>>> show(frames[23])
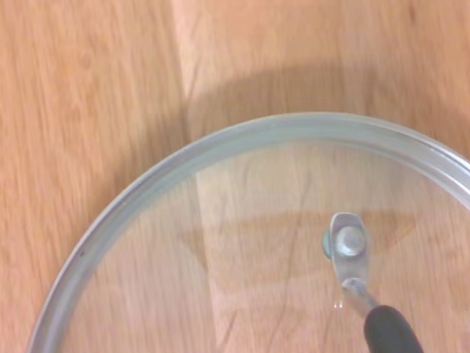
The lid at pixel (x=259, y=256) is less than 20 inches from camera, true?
Yes.
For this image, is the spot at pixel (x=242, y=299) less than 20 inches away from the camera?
Yes.
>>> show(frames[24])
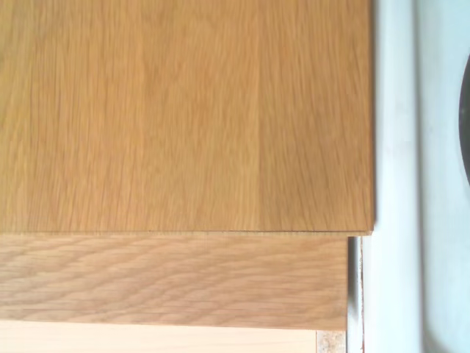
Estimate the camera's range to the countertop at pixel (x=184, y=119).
Roughly 8.6 inches.
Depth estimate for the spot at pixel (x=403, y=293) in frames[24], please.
Roughly 8.4 inches.
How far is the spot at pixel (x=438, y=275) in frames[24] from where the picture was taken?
Roughly 8.5 inches.
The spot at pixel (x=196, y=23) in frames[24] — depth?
Roughly 8.6 inches.
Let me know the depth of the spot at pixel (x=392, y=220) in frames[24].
Roughly 8.4 inches.
